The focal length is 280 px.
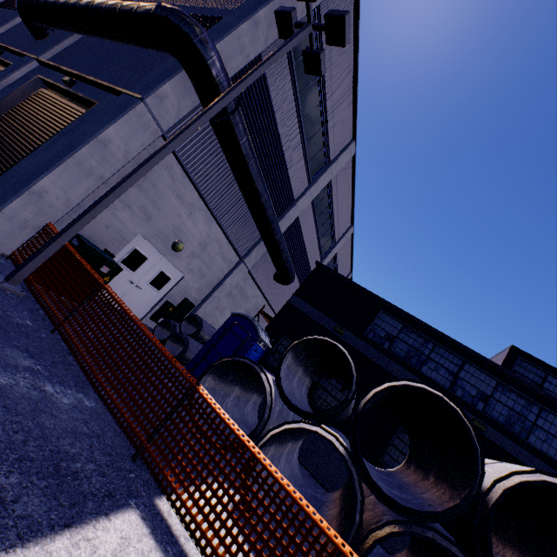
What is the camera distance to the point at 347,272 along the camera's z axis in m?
29.9

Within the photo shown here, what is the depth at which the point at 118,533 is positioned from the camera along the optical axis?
2740 millimetres

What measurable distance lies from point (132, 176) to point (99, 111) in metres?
2.90

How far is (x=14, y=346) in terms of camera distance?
13.2 feet

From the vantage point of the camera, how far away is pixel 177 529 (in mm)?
3338

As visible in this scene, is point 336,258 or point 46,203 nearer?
point 46,203

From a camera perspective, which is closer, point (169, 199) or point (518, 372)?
point (169, 199)

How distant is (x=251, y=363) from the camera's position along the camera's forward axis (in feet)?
22.3

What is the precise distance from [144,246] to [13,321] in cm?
552

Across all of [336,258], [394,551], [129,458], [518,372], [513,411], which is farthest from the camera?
[336,258]

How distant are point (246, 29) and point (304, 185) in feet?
25.1

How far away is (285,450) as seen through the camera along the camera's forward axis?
7254mm

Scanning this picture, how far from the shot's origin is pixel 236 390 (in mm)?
8867

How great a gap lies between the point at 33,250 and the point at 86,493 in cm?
602

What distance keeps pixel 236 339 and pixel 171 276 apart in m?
3.98

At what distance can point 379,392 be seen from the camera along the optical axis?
16.6ft

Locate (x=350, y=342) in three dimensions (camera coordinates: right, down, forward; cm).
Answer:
(326, 291, 1265)

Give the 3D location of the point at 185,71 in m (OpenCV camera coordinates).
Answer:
(-2.37, -5.29, 7.12)

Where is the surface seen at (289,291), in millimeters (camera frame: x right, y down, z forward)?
(813, 1008, 20812)

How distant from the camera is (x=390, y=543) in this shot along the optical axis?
9.30 metres

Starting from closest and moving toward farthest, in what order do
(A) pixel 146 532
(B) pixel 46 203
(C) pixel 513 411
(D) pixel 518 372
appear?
(A) pixel 146 532 → (B) pixel 46 203 → (C) pixel 513 411 → (D) pixel 518 372

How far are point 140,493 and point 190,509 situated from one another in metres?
0.64

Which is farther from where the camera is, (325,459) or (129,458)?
(325,459)
